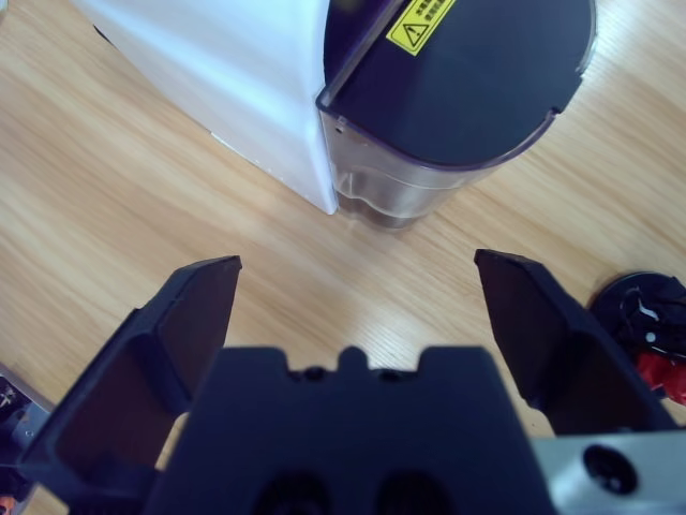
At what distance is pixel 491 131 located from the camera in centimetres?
10.7

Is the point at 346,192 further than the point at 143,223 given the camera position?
No

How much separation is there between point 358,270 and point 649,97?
0.310 metres

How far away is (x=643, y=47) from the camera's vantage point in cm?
28.2

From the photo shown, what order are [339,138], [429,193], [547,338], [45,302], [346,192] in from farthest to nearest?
[45,302], [346,192], [429,193], [339,138], [547,338]

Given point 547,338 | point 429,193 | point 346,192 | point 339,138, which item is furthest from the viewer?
point 346,192

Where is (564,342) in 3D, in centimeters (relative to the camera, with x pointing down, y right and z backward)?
(1.7, 5.2, -7.8)

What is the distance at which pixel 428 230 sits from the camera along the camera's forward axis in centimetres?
27.6

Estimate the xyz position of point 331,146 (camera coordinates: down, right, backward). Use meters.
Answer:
(-0.053, -0.009, -0.134)

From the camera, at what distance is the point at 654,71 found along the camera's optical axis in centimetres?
28.1

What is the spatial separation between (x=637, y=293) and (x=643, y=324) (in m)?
0.026

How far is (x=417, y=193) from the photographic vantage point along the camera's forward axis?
0.468ft

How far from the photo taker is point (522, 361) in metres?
0.096

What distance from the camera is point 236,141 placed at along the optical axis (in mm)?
236

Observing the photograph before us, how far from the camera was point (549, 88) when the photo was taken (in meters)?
0.107

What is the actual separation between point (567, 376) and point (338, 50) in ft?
0.394

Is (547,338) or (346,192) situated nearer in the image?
(547,338)

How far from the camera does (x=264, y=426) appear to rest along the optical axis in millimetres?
48

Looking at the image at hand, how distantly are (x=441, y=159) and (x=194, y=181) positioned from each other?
239 millimetres

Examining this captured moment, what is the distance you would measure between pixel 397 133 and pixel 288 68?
4.0 cm

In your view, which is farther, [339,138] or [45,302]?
[45,302]

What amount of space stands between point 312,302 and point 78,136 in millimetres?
252

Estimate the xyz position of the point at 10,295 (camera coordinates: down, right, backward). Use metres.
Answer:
(0.020, -0.300, -0.269)
